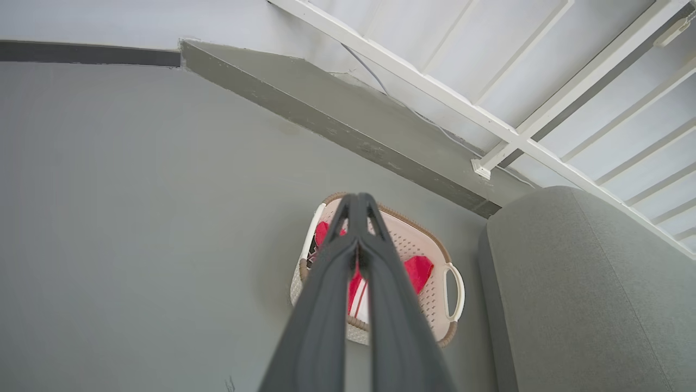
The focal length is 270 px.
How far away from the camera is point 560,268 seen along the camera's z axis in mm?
474

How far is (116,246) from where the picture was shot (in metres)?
0.406

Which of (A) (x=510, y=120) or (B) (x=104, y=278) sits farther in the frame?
(A) (x=510, y=120)

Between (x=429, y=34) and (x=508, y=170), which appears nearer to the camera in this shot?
(x=429, y=34)

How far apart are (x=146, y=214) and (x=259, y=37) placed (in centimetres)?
57.2

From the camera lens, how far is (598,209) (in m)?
0.518

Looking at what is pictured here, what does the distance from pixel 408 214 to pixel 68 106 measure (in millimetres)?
812

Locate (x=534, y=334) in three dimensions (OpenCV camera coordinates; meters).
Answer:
(0.338, 0.267, 0.455)

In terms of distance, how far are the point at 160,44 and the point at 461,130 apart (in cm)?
104.1

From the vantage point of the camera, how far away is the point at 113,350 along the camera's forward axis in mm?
334

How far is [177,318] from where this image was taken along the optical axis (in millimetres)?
389

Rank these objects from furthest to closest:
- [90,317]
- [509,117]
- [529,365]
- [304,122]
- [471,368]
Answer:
[509,117]
[304,122]
[471,368]
[529,365]
[90,317]

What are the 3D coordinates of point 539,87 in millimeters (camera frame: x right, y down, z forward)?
(678, -344, 903)

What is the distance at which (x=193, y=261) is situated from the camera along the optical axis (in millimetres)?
445

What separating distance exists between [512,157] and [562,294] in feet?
2.462

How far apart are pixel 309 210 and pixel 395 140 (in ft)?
1.227

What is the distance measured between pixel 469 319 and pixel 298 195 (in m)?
0.496

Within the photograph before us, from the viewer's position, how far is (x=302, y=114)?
75.0cm

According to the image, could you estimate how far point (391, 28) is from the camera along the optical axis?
0.871 metres

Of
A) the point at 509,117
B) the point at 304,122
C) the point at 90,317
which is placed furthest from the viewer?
the point at 509,117

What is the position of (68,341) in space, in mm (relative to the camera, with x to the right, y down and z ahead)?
(-364, 204, 318)

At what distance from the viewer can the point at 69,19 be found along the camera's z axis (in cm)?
50.7

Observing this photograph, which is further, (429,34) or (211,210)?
(429,34)
